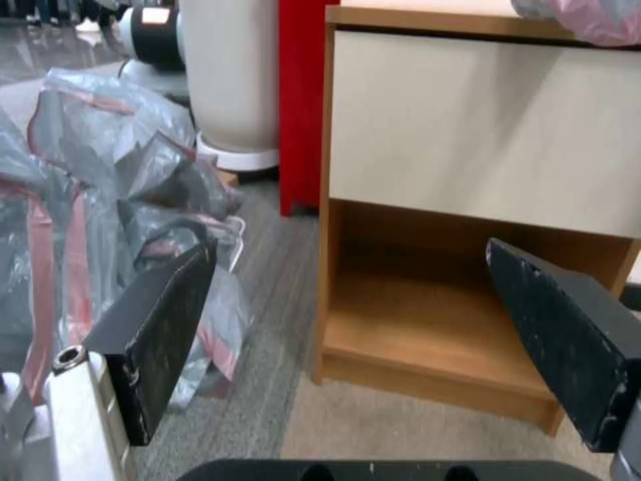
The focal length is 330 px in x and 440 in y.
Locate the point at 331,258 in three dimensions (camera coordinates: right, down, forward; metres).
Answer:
(0.017, 0.024, 0.523)

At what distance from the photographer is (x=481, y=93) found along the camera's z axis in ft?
1.10

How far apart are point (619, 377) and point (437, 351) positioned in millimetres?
493

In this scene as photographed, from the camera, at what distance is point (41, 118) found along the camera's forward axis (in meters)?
0.62

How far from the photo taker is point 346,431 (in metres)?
0.51

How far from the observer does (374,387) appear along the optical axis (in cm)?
55.6

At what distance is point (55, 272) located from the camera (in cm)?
43.3

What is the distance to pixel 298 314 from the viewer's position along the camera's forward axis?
686 mm

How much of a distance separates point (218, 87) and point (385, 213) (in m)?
0.59

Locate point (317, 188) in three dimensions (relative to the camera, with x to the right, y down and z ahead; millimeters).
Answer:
(-9, -109, 940)

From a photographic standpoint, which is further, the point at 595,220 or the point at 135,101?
the point at 135,101

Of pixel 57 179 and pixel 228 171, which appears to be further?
pixel 228 171

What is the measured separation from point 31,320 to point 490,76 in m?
0.57

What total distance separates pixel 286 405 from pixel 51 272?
1.181ft

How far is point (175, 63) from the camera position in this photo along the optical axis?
1242 mm

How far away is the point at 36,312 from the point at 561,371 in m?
0.50

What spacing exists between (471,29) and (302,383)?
45.7 cm

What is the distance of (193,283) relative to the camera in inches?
4.10

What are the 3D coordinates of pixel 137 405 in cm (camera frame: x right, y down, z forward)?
(-4.3, 2.9, 7.6)

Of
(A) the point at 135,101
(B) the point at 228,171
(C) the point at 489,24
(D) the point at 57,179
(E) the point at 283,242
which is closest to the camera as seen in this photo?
(C) the point at 489,24

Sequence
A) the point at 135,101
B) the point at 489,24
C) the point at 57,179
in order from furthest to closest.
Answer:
1. the point at 135,101
2. the point at 57,179
3. the point at 489,24

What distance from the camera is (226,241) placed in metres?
0.79

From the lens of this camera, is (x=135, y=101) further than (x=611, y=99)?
Yes
